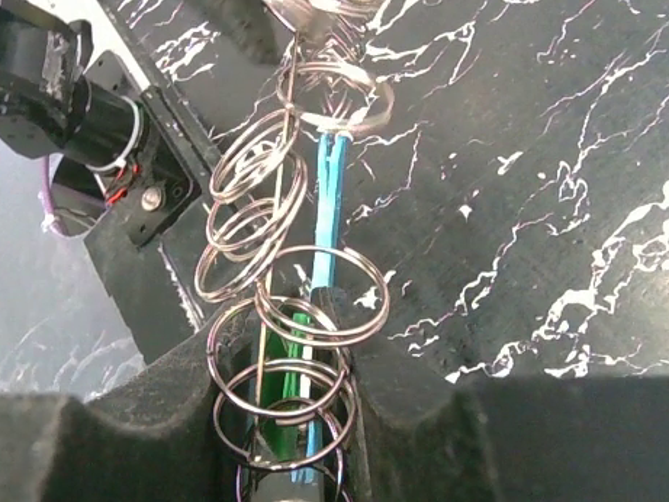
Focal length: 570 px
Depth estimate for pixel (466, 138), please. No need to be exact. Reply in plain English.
I'd say 327 mm.
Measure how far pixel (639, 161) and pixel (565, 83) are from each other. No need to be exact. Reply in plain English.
Somewhere around 58 mm.
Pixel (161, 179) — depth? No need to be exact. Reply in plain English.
I'd say 427 mm.
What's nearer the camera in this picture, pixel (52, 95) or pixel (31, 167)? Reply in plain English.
The nearer one is pixel (52, 95).
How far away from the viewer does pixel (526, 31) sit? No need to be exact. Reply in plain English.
Looks like 324 mm.
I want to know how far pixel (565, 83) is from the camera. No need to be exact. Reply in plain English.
Maybe 308 mm.
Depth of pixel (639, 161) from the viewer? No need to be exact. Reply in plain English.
Around 283 mm.
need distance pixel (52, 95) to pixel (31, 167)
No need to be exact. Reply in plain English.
Estimated: 203 mm.
